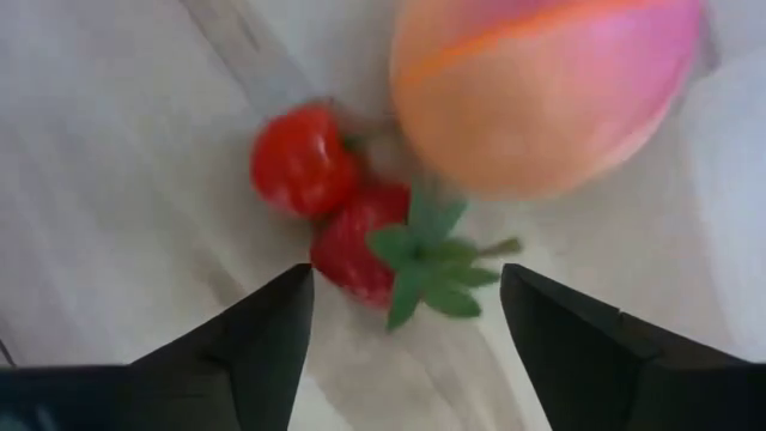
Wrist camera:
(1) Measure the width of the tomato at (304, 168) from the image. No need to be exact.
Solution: 0.02 m
